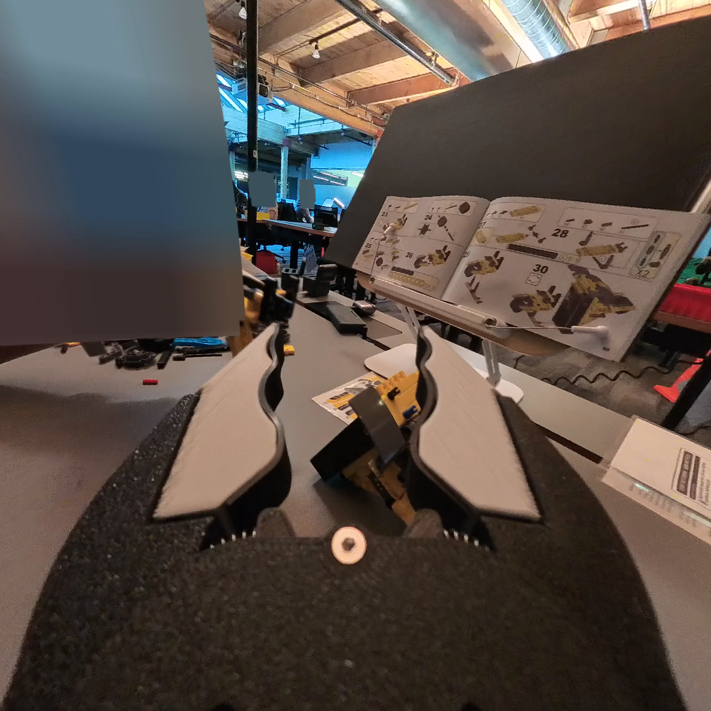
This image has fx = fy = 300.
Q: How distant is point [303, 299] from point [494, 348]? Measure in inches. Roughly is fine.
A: 21 in or so.
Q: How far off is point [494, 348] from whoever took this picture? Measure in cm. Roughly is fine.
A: 39 cm, roughly.
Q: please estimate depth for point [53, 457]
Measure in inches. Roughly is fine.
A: Depth: 10 in.
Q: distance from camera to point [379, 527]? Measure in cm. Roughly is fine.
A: Around 24 cm.
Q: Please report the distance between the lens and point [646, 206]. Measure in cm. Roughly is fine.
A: It's about 25 cm away.
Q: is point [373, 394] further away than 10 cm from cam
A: Yes.
